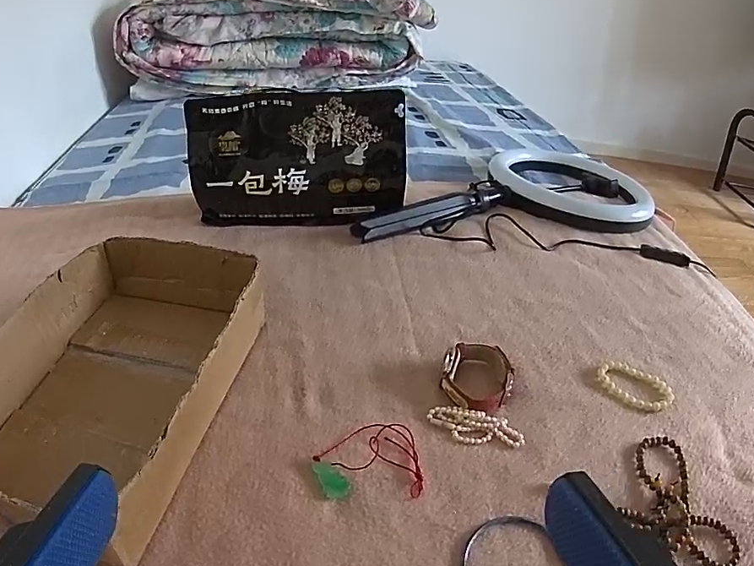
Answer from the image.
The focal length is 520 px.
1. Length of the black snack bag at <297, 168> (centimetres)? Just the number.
23.7
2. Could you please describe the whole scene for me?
A gripper with blue pads is over a bed covered by a pinkish-beige blanket, with beaded jewelry, a watch and a green pendant on a red cord spread out on it. An open cardboard box sits on the left, and a black package and a white ring light lie farther back. Behind them are a blue patterned cover and a folded floral quilt, with a wooden floor visible on the right.
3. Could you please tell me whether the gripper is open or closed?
It is open.
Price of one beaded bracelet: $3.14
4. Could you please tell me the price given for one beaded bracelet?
The price given is $3.14.
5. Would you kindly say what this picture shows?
It shows several pieces of jewelry, an open cardboard box, a black package and a ring light laid out on a bed.
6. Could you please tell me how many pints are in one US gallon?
Eight pints.
